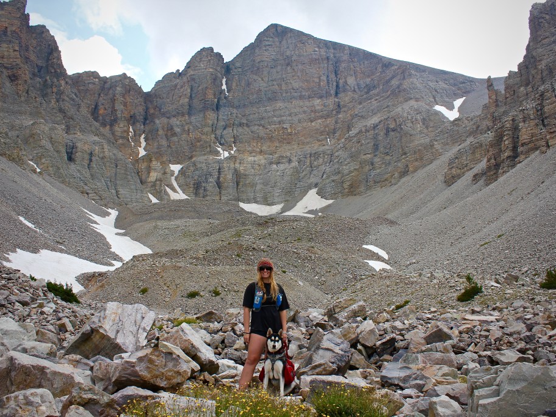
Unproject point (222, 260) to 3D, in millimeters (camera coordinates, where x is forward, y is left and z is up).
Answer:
(29579, 3910, -3650)

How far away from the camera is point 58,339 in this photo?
36.1 feet

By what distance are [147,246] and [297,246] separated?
2841cm

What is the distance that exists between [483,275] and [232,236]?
77.1 feet

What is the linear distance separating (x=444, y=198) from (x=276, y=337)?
57.0m

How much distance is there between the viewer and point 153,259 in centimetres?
2936

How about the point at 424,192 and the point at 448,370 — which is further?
the point at 424,192

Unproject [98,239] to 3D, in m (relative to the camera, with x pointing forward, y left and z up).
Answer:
(49.27, 21.11, -3.59)

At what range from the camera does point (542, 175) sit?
40.1m

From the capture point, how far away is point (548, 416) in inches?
184

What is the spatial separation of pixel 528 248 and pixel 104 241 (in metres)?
42.8

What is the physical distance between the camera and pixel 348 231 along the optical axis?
45.5 metres

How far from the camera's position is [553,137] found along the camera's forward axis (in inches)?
1853

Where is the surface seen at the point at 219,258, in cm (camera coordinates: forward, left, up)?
(2976, 415, -354)

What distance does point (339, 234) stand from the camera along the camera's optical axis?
142 feet

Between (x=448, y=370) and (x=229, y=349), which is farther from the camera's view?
(x=229, y=349)

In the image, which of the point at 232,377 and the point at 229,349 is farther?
the point at 229,349

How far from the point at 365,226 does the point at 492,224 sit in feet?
53.4

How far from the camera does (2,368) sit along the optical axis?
20.0ft

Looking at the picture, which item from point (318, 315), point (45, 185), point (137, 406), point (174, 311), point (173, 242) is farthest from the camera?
point (45, 185)

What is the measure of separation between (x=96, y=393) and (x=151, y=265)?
822 inches

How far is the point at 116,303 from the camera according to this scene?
38.4 ft

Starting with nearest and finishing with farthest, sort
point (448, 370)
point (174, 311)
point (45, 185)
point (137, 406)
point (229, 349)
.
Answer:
point (137, 406), point (448, 370), point (229, 349), point (174, 311), point (45, 185)
